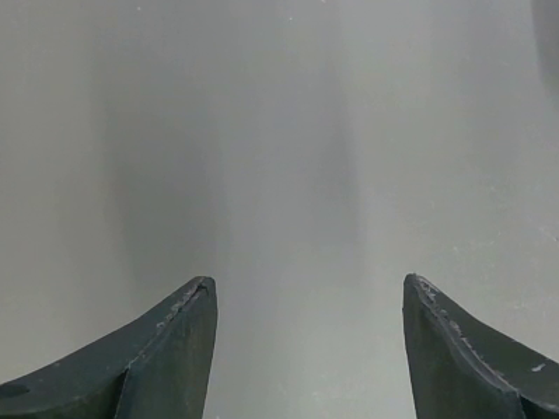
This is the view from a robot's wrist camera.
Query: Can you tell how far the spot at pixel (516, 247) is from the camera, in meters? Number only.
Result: 0.262
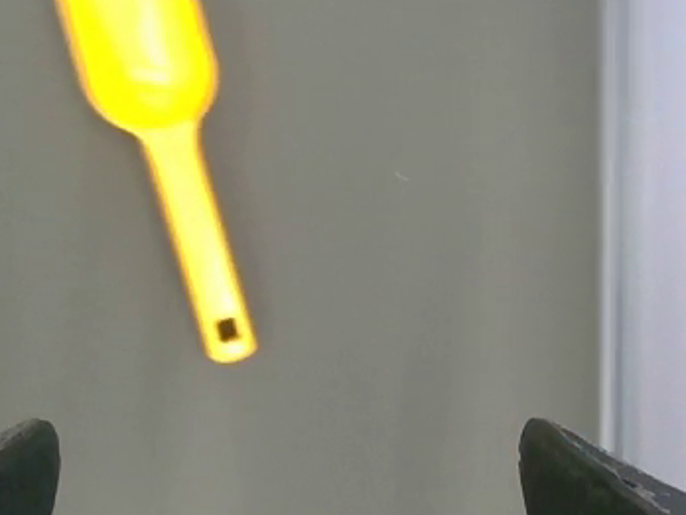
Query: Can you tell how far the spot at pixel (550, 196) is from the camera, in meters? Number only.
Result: 0.469
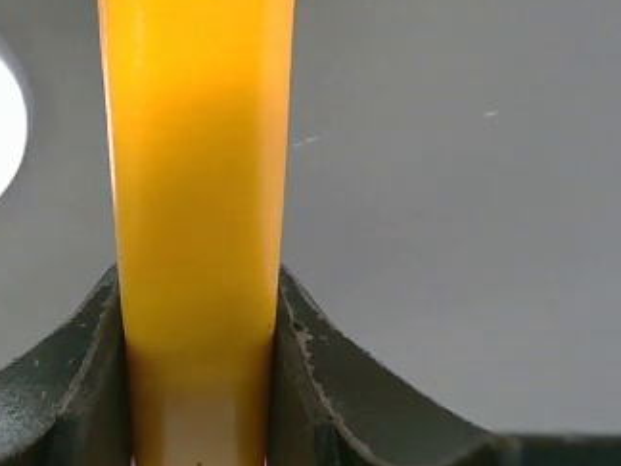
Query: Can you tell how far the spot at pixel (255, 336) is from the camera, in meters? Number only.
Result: 0.112
